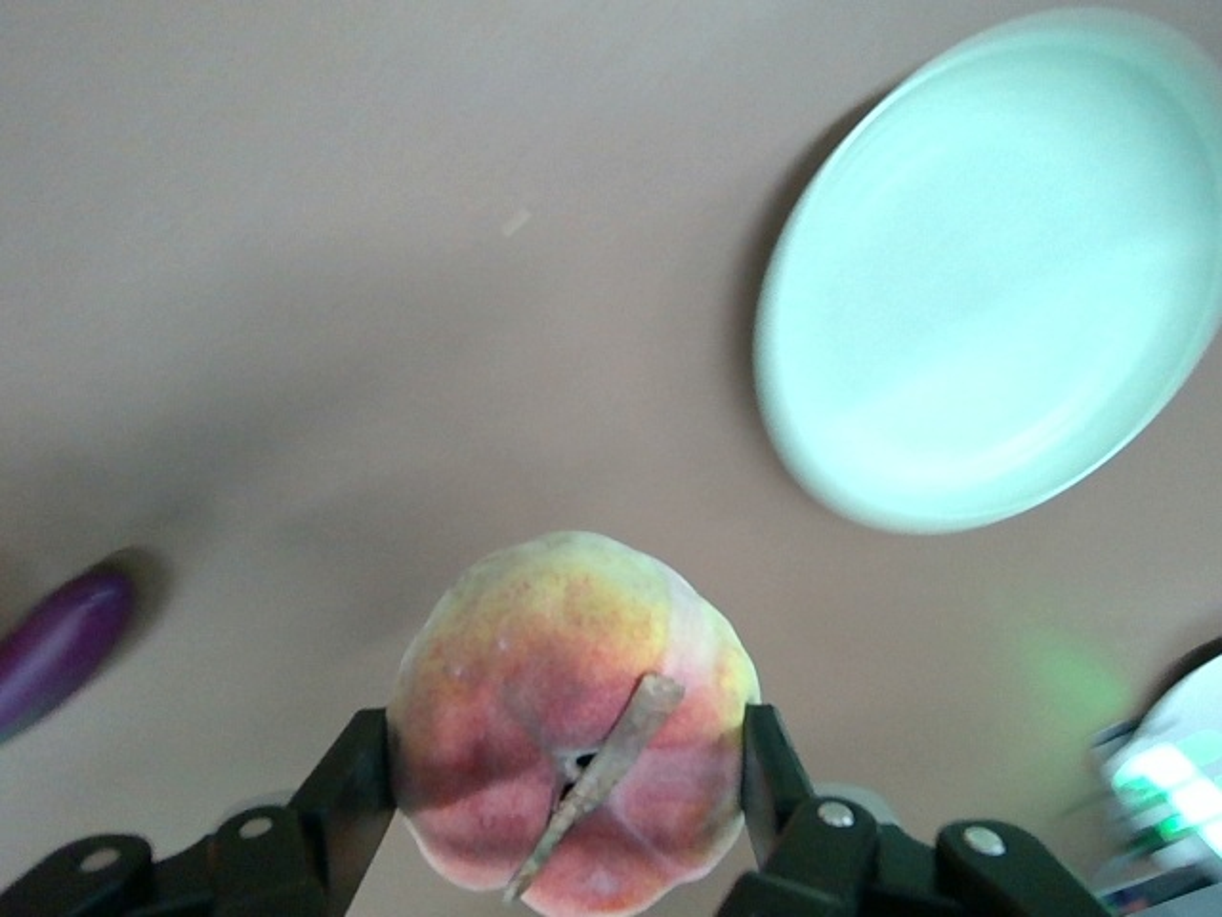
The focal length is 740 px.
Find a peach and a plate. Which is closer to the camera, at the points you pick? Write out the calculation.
Peach: at (575, 692), depth ~ 12.5 cm
Plate: at (990, 300), depth ~ 34.8 cm
Comparison: 12.5 < 34.8
Answer: peach
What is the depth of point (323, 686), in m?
0.392
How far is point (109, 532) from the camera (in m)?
0.338
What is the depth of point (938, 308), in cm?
34.6
